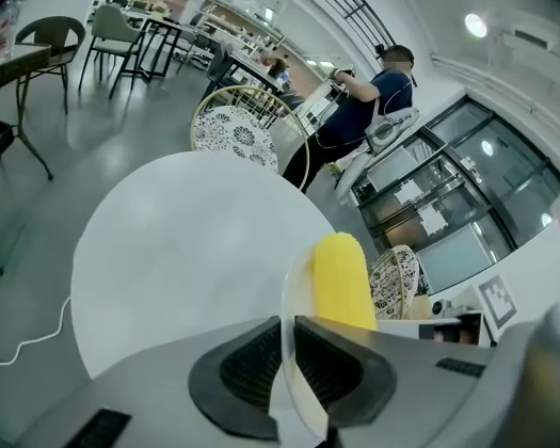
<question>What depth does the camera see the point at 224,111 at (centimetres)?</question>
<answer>approximately 56.8 centimetres</answer>
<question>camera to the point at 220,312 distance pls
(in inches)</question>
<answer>approximately 6.2 inches</answer>
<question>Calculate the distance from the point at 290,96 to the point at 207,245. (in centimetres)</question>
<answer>approximately 211.3 centimetres</answer>
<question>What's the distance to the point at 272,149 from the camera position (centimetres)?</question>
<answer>approximately 75.7 centimetres</answer>
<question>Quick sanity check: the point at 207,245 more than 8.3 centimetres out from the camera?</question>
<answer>yep</answer>
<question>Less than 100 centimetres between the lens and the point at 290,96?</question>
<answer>nope</answer>
